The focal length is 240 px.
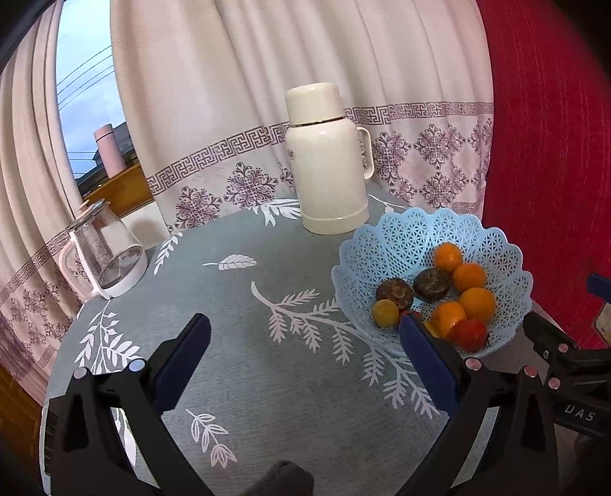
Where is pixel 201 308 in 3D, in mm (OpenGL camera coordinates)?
(-145, -83, -306)

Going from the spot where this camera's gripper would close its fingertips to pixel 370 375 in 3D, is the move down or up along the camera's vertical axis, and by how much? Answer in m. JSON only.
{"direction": "down", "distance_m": 0.078}

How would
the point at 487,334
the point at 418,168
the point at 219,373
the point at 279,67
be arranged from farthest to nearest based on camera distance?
the point at 418,168
the point at 279,67
the point at 219,373
the point at 487,334

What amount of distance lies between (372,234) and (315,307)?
11.4cm

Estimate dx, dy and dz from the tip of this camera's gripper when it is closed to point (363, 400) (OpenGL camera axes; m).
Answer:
(0.051, -0.093, -0.035)

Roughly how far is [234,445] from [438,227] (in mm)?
338

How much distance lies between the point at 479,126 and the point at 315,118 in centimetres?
77.2

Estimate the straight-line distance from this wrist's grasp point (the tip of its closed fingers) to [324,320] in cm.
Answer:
12.7

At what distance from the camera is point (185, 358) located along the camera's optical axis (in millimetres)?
80

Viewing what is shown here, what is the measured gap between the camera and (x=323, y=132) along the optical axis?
30.8 centimetres

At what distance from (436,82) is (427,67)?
0.181ft

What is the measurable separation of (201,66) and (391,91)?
525 millimetres

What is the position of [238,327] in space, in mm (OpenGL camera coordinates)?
(-78, -94, -266)

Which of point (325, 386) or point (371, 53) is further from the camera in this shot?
point (371, 53)

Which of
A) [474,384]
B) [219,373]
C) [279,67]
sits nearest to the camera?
[474,384]

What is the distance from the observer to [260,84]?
45.6 cm

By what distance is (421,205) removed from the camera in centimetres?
74.1

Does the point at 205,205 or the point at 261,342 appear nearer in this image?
the point at 261,342

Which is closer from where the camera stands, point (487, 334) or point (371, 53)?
point (487, 334)

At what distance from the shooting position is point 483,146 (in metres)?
0.69

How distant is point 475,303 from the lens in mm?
173

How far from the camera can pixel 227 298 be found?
31.1 cm

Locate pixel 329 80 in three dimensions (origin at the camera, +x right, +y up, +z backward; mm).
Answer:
(68, 438, -487)

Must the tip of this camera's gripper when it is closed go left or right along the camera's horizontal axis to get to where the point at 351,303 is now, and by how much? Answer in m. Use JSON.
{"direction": "right", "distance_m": 0.047}

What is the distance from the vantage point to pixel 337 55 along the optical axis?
447mm

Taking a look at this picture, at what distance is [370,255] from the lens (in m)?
0.28

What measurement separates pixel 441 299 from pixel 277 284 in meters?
0.21
